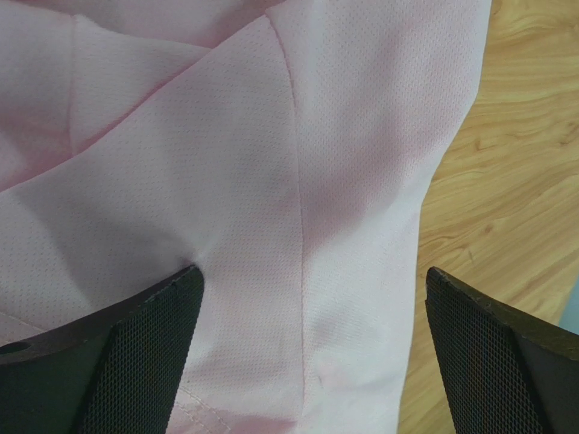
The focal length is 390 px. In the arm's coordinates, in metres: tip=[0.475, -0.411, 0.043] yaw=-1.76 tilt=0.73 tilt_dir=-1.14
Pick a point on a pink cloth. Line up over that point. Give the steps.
Pink cloth: pixel (161, 134)
Where the gripper would land: (285, 249)
Gap right in the image ≈ -0.041 m
Gap up in the image ≈ 0.053 m
Image right, in the arm's axes = (cos(yaw), sin(yaw)) = (cos(-1.76), sin(-1.76)) = (-0.188, -0.982)
Image up, in the arm's axes = (-sin(yaw), cos(yaw)) = (0.982, -0.188)
Move = gap right * image right + gap up * image up = -0.041 * (-0.188, -0.982) + 0.053 * (0.982, -0.188) = (0.060, 0.030) m
Target = tip + move = (0.475, -0.411) + (0.060, 0.030) = (0.535, -0.381) m
Distance to move = sqrt(0.060^2 + 0.030^2) = 0.067 m
Lined up before the move (within 0.02 m)? 0.067 >= 0.02, so no
